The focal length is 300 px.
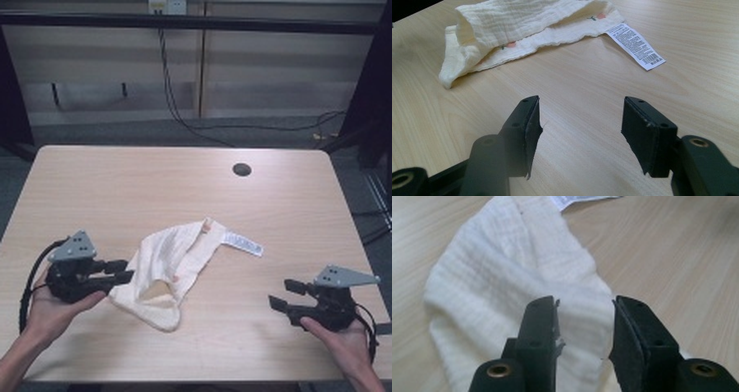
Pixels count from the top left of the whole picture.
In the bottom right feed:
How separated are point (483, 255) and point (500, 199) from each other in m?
0.090

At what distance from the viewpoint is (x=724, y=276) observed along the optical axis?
0.958ft

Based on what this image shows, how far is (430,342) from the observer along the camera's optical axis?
0.204 m

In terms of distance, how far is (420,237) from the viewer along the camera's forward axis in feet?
0.883

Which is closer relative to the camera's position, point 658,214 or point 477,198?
point 477,198

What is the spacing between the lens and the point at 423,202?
30.2 cm

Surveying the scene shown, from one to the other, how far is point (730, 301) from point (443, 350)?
0.789 feet

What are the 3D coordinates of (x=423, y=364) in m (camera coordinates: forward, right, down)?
(0.193, -0.093, 0.046)

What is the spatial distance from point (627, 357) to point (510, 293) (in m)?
0.131

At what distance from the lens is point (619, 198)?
0.357 meters

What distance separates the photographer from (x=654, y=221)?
335 mm

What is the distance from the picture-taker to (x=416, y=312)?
218 mm

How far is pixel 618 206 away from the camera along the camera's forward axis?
34.5 cm

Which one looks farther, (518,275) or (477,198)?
(477,198)

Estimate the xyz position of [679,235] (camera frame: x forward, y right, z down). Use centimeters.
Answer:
(32.4, 12.0, -6.1)

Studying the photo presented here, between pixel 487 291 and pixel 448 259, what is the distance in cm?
4.6

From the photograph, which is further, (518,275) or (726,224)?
(726,224)

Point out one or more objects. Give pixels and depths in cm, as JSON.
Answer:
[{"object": "cloth", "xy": [510, 266], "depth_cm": 20.5}]
